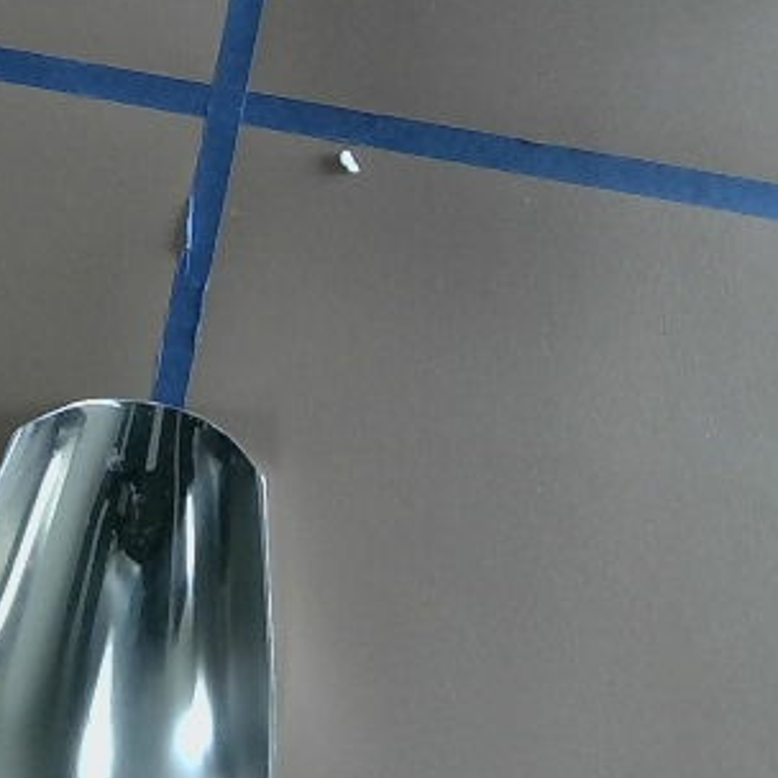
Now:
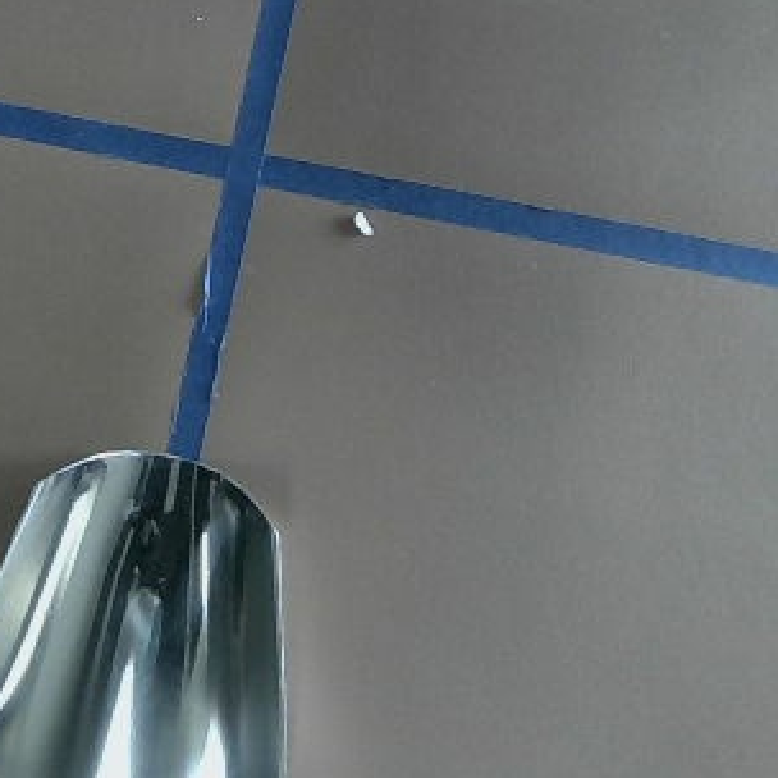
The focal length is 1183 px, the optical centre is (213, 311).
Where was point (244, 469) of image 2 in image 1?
[230, 415]
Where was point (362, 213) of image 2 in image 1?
[348, 151]
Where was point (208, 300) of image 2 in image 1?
[191, 243]
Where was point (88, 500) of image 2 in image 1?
[67, 451]
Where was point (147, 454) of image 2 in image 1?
[129, 402]
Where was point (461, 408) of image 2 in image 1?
[453, 349]
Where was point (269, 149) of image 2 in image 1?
[252, 86]
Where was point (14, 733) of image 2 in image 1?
out of view
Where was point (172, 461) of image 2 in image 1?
[156, 408]
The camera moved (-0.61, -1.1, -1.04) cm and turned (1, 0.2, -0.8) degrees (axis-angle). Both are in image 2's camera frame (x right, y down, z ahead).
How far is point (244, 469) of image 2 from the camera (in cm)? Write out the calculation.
Match in image 1: (230, 415)
Lens distortion: small
Without the rotation = (230, 415) rotated by (-1, -0.2, 0.8) degrees = (224, 436)
Disparity in y = 436 - 469 = -33 px
Pixels from centre = 436 - 311 = 125 px
Depth = (focal length × move down - pixels from centre × move ahead) / disparity = (1183 × (-1.1) - 125 × (-1.04)) / (-33) = (-1301.3 - (-130)) / (-33) = -1171.3 / (-33) = 35.5 cm
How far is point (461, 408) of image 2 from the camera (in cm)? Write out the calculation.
Match in image 1: (453, 349)
Lens distortion: small
Without the rotation = (453, 349) rotated by (-1, -0.2, 0.8) degrees = (448, 373)
Disparity in y = 373 - 408 = -35 px
Pixels from centre = 373 - 311 = 62 px
Depth = (focal length × move down - pixels from centre × move ahead) / disparity = (1183 × (-1.1) - 62 × (-1.04)) / (-35) = (-1301.3 - (-64.48)) / (-35) = -1236.82 / (-35) = 35.3 cm
